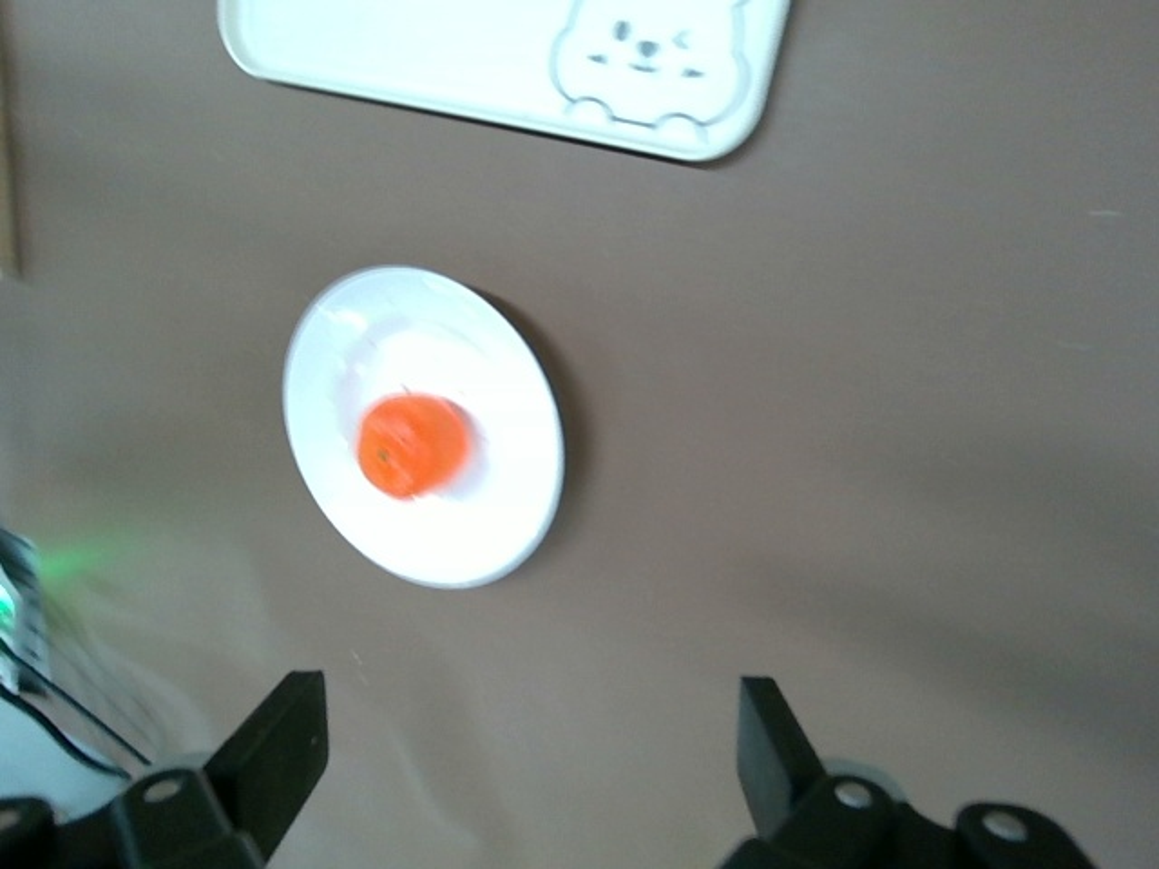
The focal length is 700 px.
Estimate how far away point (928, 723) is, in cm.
42.7
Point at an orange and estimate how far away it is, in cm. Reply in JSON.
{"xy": [411, 435], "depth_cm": 44.9}
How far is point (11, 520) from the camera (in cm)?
77.1
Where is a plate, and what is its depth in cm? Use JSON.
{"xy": [395, 330], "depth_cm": 48.8}
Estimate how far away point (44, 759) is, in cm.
83.2
